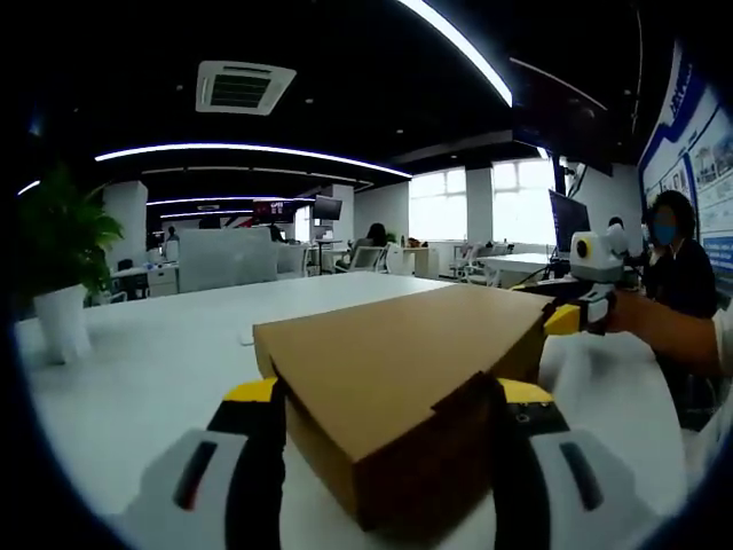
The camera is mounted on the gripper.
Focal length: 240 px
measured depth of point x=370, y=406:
8.9cm
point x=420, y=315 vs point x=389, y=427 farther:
Point x=420, y=315
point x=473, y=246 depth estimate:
440.6cm
